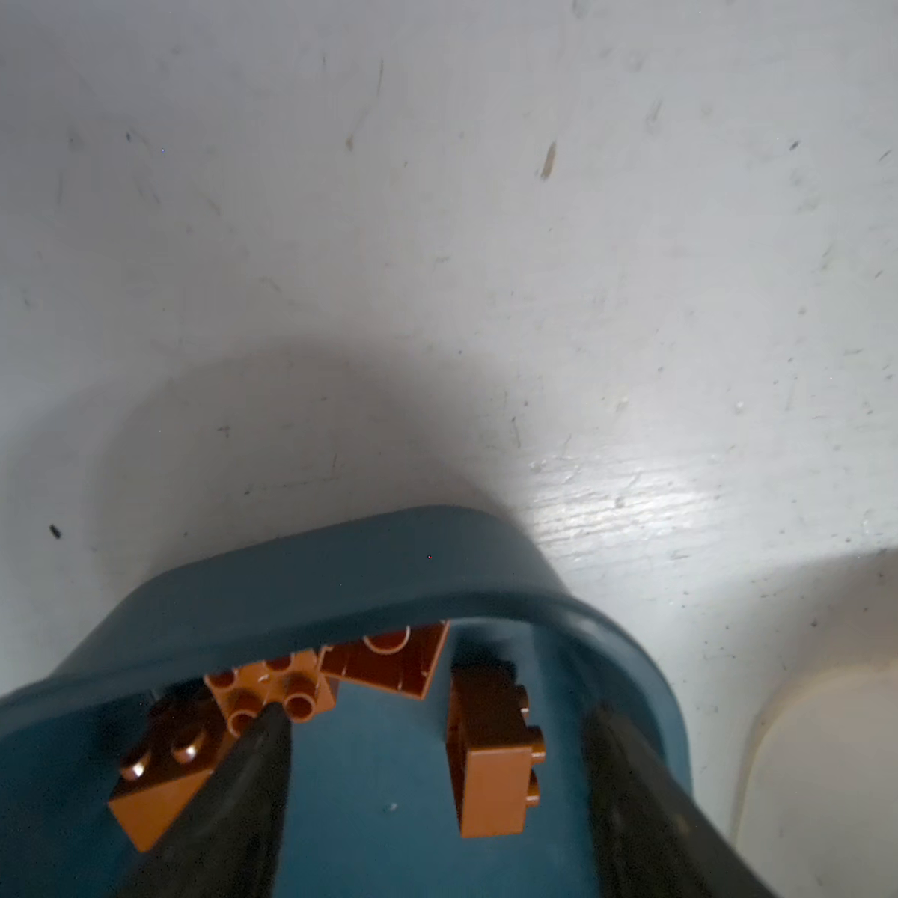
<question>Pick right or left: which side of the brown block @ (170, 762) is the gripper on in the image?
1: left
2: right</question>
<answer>2</answer>
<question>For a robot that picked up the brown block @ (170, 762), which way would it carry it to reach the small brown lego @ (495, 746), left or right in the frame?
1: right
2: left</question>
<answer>1</answer>
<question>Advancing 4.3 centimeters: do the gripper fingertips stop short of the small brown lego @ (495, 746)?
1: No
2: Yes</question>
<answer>1</answer>
